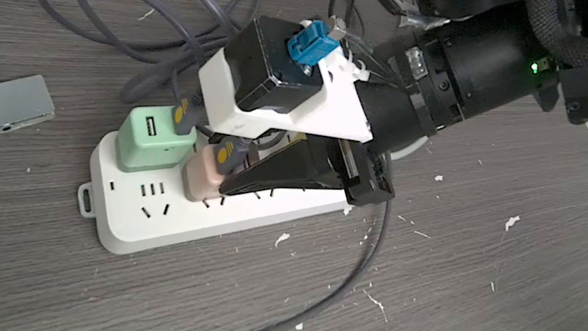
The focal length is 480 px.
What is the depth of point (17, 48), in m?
0.341
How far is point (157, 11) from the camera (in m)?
0.415
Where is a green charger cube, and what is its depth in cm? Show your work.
Pixel: (153, 146)
Edges: (116, 141), (195, 133)
Span in the image = √((195 − 116)² + (141 − 133)²) = 79 px
True span ≈ 5.0 cm
Depth = focal length × true span ÷ span in the image = 480 × 5.0 ÷ 79 = 30.4 cm
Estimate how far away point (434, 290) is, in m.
0.450
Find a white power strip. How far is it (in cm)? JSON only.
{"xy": [139, 206], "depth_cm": 31.5}
